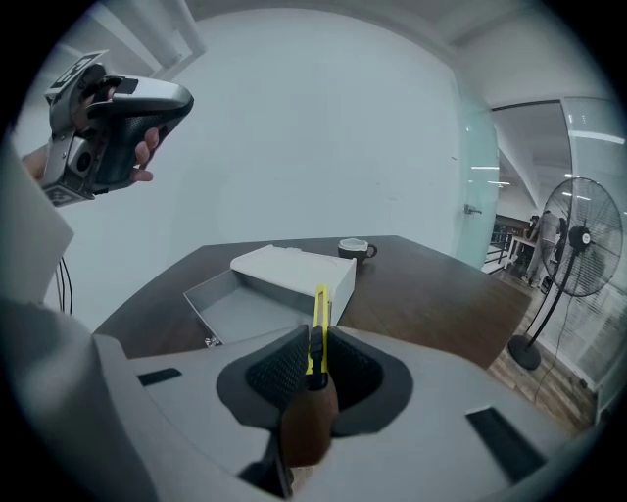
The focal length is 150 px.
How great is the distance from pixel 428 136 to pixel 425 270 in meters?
1.066

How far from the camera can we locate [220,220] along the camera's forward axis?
2.438 ft

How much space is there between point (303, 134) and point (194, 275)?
83.1cm

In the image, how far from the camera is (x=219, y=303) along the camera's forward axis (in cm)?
29.0

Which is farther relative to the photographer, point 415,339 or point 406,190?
point 406,190

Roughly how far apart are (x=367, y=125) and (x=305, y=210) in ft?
2.146

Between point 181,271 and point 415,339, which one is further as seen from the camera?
point 181,271

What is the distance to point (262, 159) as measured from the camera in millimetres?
682

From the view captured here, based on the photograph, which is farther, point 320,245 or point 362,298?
point 320,245

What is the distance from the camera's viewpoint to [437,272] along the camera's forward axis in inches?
17.22

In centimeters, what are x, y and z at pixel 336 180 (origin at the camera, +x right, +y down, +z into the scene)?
(11.4, -39.9, 79.0)

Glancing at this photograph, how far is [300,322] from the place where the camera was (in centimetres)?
26.5

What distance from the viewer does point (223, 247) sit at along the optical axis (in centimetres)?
72.7

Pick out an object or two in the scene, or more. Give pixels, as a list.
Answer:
- yellow utility knife (320, 326)

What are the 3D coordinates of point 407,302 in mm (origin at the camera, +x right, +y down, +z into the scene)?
(215, 122, 309)

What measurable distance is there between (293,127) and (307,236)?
617 millimetres

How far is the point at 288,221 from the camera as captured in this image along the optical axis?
0.819m

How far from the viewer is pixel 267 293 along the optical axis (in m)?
0.317
